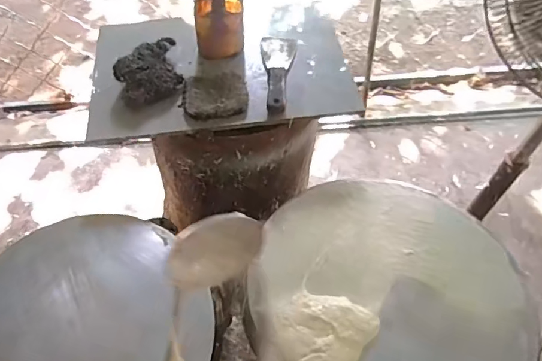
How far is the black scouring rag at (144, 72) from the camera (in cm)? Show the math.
Opposite edges: (120, 96), (184, 79)
Actual size ≈ 12.3 cm
Apparent size = √((184 - 120)² + (96 - 79)²) = 66 px
Focal length ≈ 440 px
Depth = focal length × actual size / apparent size = 440 × 12.3 / 66 = 82.0 cm
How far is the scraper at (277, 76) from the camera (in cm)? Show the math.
Opposite edges: (278, 37), (273, 114)
Actual size ≈ 14.4 cm
Apparent size = √((278 - 273)² + (114 - 37)²) = 77 px
Depth = focal length × actual size / apparent size = 440 × 14.4 / 77 = 82.3 cm
